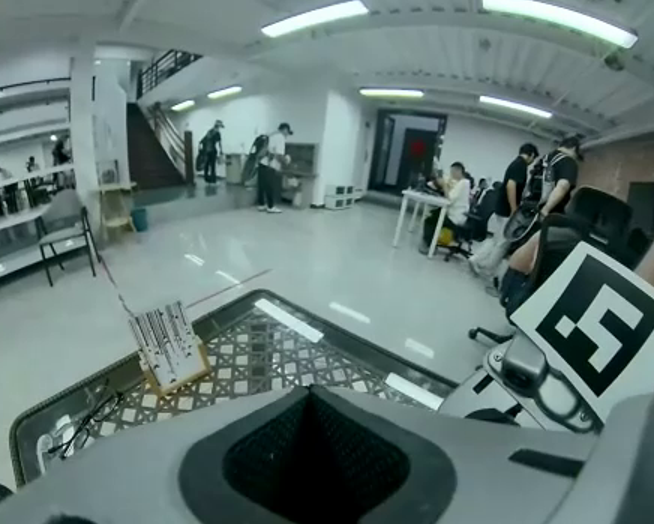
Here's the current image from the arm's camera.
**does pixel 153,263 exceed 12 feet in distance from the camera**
Nope

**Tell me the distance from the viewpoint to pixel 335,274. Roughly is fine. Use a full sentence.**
In camera coordinates, pixel 335,274 has a depth of 7 feet.

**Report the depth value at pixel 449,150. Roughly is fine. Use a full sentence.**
Relative to the camera, pixel 449,150 sits at a depth of 16 feet.

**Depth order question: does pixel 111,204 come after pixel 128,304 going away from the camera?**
Yep

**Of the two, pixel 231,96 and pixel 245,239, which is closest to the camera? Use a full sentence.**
Comparing how far pixel 231,96 and pixel 245,239 are from the camera, the nearer is pixel 245,239.

